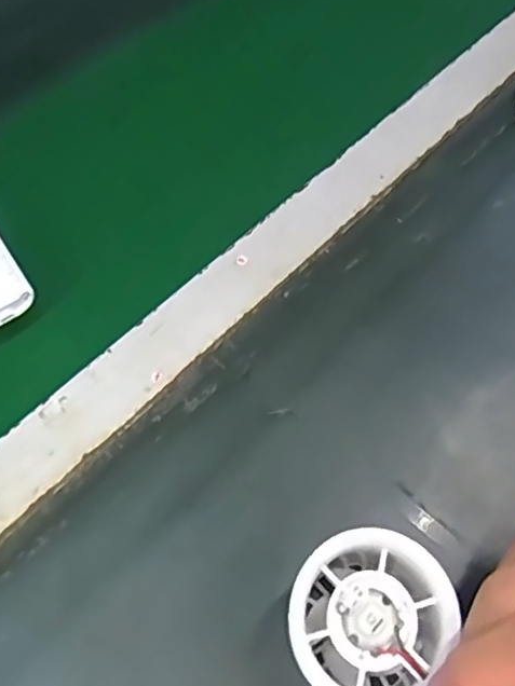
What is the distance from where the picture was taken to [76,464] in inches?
11.95

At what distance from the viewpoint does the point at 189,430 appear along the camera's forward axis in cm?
30.9

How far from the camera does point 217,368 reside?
1.057 ft

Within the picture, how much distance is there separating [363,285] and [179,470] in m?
0.135

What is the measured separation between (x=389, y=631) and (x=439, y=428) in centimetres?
10.6

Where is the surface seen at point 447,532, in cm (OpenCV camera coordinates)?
(8.4, 8.3, 28.5)

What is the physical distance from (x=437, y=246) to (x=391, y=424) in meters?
0.110

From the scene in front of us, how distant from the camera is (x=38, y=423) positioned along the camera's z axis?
313mm

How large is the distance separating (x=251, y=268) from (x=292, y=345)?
53 millimetres

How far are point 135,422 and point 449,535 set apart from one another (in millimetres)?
152

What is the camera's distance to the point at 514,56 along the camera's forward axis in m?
0.419

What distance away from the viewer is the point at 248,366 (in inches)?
12.65

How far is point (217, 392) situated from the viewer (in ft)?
1.038

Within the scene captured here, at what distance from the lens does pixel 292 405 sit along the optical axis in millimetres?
313

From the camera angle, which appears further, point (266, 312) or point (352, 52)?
point (352, 52)

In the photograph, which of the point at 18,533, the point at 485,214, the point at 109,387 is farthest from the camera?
the point at 485,214

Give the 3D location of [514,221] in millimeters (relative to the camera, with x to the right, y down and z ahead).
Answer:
(148, -70, 361)

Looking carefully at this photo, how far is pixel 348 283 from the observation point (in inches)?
13.45

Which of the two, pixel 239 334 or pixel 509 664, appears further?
pixel 239 334

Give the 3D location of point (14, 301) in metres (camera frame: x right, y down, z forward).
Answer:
(-0.119, -0.021, 0.322)

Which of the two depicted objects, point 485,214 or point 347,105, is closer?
point 485,214

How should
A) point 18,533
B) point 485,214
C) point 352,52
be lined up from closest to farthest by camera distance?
point 18,533 < point 485,214 < point 352,52

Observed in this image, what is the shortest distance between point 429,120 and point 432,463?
222 millimetres
